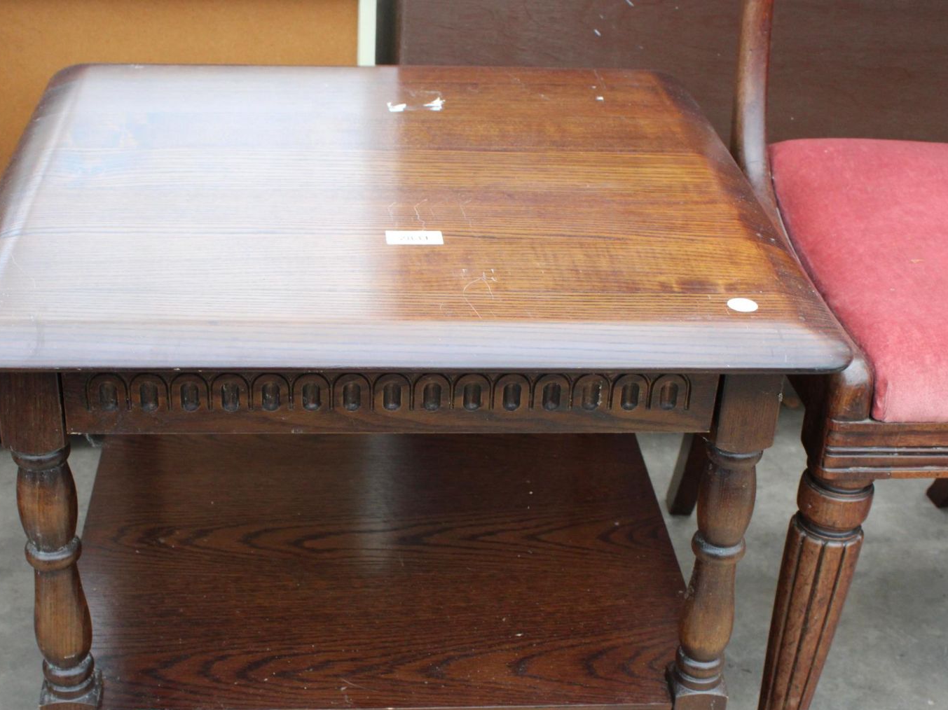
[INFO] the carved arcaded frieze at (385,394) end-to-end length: 1.3 ft
